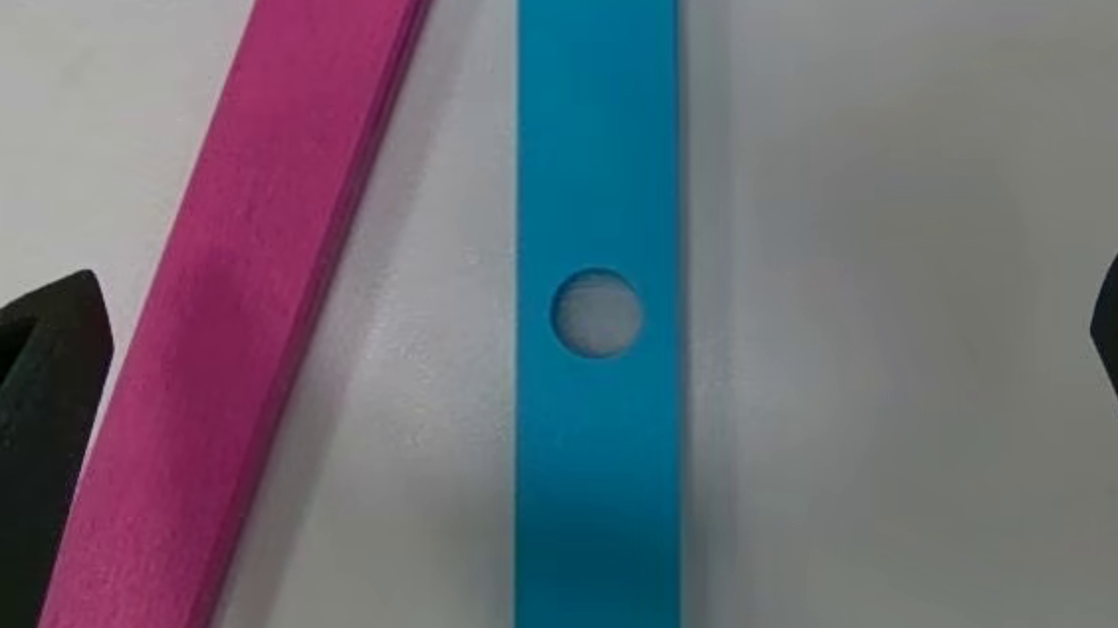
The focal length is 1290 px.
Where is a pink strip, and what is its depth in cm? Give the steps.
Location: (238, 302)
Endpoints: (154, 280), (314, 336)
Size in the image = sqrt((314 - 154)^2 + (336 - 280)^2) = 170 px
True size ≈ 2.0 cm
Distance = focal length * true size / size in the image = 1290 * 2.0 / 170 = 15.2 cm
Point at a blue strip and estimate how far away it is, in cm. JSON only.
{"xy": [599, 321], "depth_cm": 14.8}
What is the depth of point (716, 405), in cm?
14.6
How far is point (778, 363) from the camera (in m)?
0.146
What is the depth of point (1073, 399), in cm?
14.2
